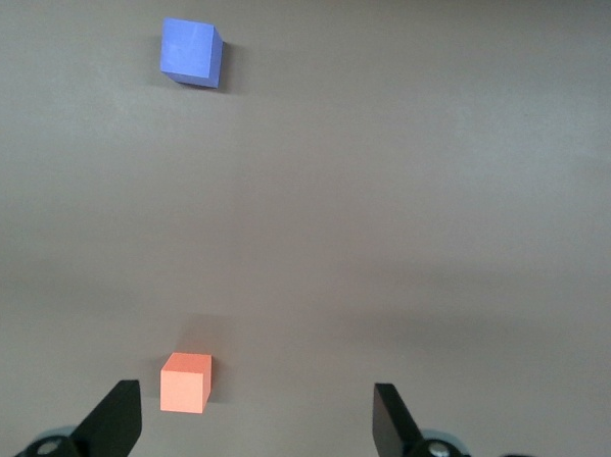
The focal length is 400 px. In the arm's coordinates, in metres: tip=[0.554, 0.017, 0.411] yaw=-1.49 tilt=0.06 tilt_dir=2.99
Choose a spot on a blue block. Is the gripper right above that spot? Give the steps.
Blue block: at (192, 45)
Going straight down, the gripper lands at: (280, 237)
Gap right in the picture ≈ -0.100 m
Gap up in the picture ≈ 0.241 m
Picture right, in the arm's axes = (cos(yaw), sin(yaw)) = (cos(-1.49), sin(-1.49)) = (0.081, -0.997)
Picture up, in the arm's axes = (-sin(yaw), cos(yaw)) = (0.997, 0.081)
Move = gap right · picture right + gap up · picture up = -0.100 · (0.081, -0.997) + 0.241 · (0.997, 0.081) = (0.232, 0.119) m
Goal = tip + move = (0.554, 0.017) + (0.232, 0.119) = (0.786, 0.136) m
Distance to move = √(0.232² + 0.119²) = 0.261 m
Lined up (within 0.02 m)? 0.261 ≥ 0.02, so no
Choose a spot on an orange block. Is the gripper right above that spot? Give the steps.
Orange block: at (187, 371)
Going straight down, the gripper lands at: (280, 237)
Gap right in the picture ≈ -0.132 m
Gap up in the picture ≈ -0.183 m
Picture right, in the arm's axes = (cos(yaw), sin(yaw)) = (cos(-1.49), sin(-1.49)) = (0.081, -0.997)
Picture up, in the arm's axes = (-sin(yaw), cos(yaw)) = (0.997, 0.081)
Move = gap right · picture right + gap up · picture up = -0.132 · (0.081, -0.997) + (-0.183) · (0.997, 0.081) = (-0.193, 0.117) m
Goal = tip + move = (0.554, 0.017) + (-0.193, 0.117) = (0.361, 0.134) m
Distance to move = √((-0.193)² + 0.117²) = 0.226 m
Lined up (within 0.02 m)? 0.226 ≥ 0.02, so no
